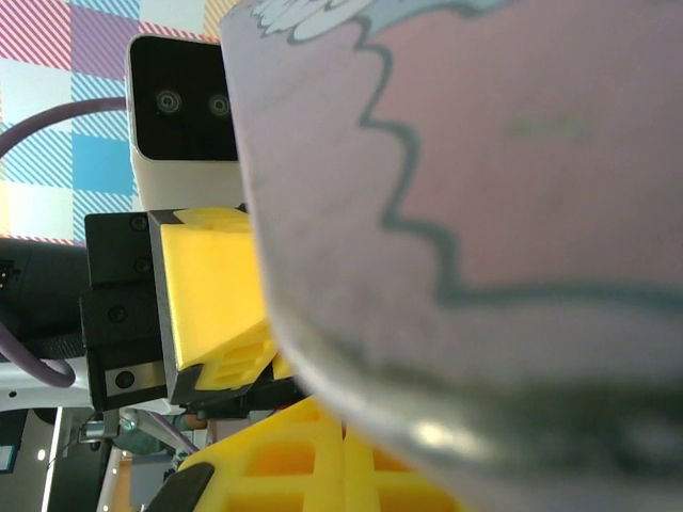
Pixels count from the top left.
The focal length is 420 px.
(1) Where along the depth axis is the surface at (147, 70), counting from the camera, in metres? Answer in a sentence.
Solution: The camera is separated from the surface at (147, 70) by 0.142 m.
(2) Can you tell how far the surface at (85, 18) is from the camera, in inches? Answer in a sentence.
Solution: The surface at (85, 18) is at a depth of 23.1 in.
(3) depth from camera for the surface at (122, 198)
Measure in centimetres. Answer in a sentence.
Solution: In this image, the depth of the surface at (122, 198) is roughly 68.3 cm.
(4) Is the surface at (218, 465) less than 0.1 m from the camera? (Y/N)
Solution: Y
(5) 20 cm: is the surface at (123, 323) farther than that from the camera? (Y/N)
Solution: N
